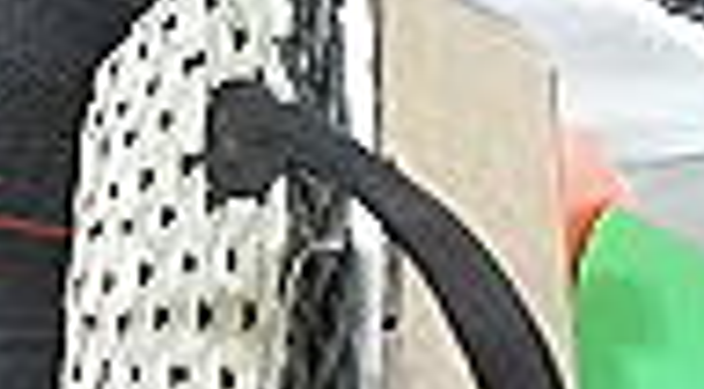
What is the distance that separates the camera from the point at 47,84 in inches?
14.55

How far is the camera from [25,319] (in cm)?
36.8

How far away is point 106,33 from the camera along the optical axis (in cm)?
38.5

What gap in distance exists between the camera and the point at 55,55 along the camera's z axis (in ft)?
1.216

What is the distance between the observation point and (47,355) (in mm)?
375

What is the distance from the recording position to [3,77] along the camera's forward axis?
35.8cm

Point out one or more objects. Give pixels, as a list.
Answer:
- basket [187, 297]
- green block [678, 348]

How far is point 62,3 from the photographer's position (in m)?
0.372

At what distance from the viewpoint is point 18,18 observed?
1.182ft
